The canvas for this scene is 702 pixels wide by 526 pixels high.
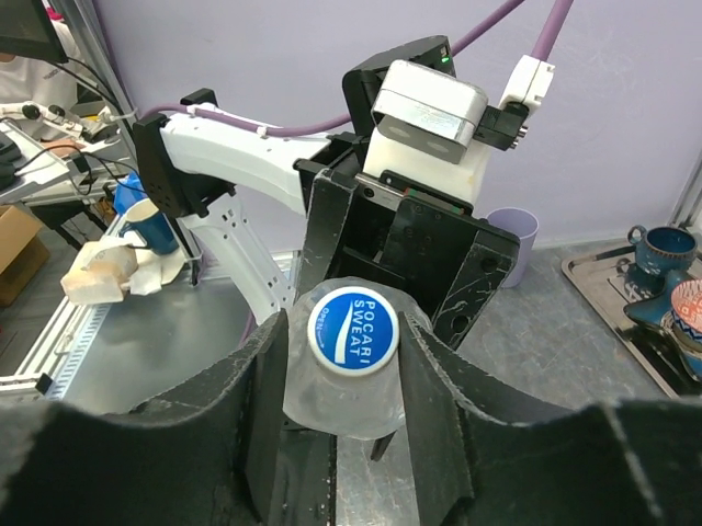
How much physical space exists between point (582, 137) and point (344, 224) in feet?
2.374

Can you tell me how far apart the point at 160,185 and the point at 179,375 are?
390 mm

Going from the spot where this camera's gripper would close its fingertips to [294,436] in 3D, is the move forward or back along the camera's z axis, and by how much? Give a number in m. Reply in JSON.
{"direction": "back", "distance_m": 0.051}

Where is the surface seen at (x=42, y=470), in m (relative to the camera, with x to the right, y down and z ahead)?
(-0.023, 0.015, 0.032)

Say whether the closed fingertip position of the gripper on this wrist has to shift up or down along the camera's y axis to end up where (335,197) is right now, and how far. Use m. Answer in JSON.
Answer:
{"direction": "up", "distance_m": 0.053}

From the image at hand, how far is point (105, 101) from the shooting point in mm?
679

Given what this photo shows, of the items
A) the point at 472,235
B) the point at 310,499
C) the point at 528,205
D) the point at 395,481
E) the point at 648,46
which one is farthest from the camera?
the point at 528,205

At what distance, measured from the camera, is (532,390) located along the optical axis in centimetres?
62.8

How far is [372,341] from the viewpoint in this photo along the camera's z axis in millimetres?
133

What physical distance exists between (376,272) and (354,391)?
4.28 inches

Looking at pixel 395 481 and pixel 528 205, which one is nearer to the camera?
pixel 395 481

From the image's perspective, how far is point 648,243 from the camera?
2.396 feet

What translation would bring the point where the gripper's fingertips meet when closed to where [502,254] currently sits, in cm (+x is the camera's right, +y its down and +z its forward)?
(7.2, -2.5, 4.6)

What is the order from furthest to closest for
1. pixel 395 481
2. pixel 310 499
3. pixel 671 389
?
pixel 671 389, pixel 310 499, pixel 395 481

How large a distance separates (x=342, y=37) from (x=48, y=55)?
39.3cm

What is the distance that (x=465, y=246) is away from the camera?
0.210 meters

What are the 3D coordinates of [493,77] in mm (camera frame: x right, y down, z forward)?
(234, -303, 690)

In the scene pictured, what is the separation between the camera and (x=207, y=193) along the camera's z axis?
498 millimetres

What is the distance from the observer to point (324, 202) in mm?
212

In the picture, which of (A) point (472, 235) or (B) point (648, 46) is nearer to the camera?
(A) point (472, 235)

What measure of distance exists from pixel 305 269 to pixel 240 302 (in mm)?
648

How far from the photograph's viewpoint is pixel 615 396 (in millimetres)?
603

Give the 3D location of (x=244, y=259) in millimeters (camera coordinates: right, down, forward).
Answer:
(-131, -6, 535)

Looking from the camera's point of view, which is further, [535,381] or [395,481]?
[535,381]

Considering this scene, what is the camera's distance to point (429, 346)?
11.2 cm

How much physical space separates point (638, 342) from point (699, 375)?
0.090 metres

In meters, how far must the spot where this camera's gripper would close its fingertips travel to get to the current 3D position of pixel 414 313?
0.049
